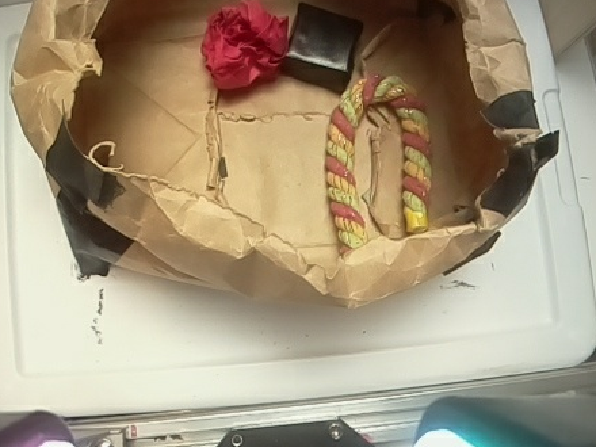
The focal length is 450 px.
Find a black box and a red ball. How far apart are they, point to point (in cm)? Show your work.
Black box: at (324, 46), depth ~ 28.6 cm
Red ball: at (244, 46), depth ~ 27.9 cm
Difference across the image ~ 5.3 cm
Depth difference = 28.6 - 27.9 = 0.7 cm
Total distance = sqrt(difference across the image**2 + depth difference**2) = sqrt(5.3**2 + 0.7**2) = 5.3 cm
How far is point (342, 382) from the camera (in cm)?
28.9
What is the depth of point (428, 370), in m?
0.288
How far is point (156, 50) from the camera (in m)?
0.309
